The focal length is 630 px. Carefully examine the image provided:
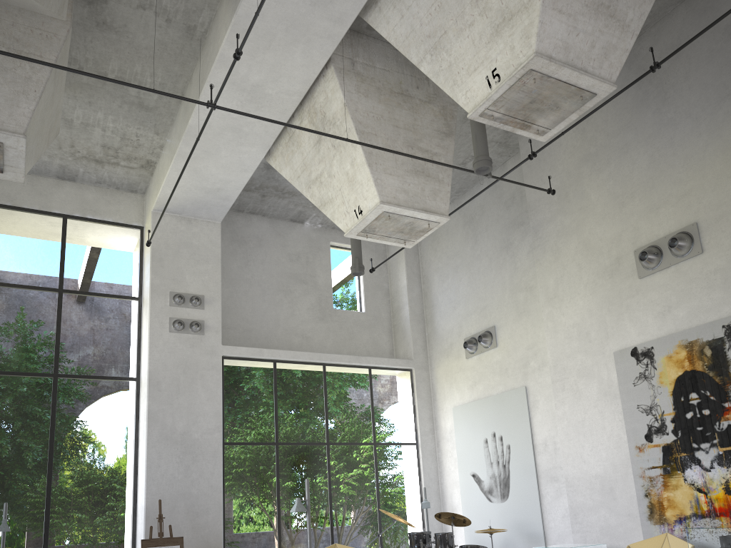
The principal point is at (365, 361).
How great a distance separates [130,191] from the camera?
13.2m

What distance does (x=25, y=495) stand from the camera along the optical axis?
21851mm

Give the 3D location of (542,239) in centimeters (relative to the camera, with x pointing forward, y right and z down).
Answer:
(1125, 318, -219)

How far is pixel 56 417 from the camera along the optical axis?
2547cm

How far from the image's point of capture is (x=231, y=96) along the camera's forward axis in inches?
369

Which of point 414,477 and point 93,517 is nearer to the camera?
point 93,517

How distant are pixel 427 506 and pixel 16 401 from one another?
1820 cm

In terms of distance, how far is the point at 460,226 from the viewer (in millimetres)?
14197

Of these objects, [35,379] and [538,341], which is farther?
[35,379]

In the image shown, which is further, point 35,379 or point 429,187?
point 35,379

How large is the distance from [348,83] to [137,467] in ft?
25.9

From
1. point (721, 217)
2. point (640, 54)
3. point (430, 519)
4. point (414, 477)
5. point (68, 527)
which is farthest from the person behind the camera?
point (414, 477)

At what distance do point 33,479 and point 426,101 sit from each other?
2187 centimetres

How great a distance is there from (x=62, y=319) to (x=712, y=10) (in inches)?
1119

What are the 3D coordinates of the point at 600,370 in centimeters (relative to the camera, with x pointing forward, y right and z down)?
(995, 372, 15)

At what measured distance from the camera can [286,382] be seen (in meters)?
34.4

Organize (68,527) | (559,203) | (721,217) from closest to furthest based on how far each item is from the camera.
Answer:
(721,217)
(559,203)
(68,527)

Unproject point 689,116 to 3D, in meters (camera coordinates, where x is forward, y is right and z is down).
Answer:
(8.86, 4.58, -3.46)

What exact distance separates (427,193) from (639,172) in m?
3.31

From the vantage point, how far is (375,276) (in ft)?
51.8

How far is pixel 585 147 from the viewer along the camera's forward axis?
1051 centimetres

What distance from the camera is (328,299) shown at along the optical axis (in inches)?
589

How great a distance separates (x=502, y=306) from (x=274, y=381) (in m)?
4.92
